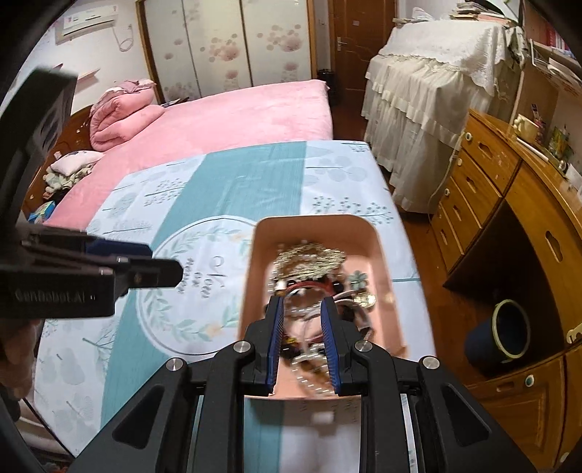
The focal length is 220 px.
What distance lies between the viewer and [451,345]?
0.744m

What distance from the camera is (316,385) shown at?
170 millimetres

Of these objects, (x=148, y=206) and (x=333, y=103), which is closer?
(x=148, y=206)

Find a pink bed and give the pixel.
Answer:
(226, 116)

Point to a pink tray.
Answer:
[255,262]

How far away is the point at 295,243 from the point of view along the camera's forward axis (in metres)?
0.262

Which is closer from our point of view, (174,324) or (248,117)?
(174,324)

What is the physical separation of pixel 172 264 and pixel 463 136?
1.006 meters

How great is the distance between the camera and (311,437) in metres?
0.142

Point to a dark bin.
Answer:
(506,331)

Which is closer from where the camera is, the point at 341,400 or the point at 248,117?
the point at 341,400

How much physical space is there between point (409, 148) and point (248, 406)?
1.230 m

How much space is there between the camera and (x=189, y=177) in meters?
0.400

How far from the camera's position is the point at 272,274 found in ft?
0.792

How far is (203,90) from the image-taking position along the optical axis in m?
2.105

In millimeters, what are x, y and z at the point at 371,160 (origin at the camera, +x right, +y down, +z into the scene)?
(133, -170, 384)

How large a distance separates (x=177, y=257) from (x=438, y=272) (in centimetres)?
109.8

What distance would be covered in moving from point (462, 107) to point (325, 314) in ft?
3.556

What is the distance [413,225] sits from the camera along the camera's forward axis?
1134 mm

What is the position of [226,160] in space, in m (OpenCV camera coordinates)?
(-0.156, -0.188, 0.424)
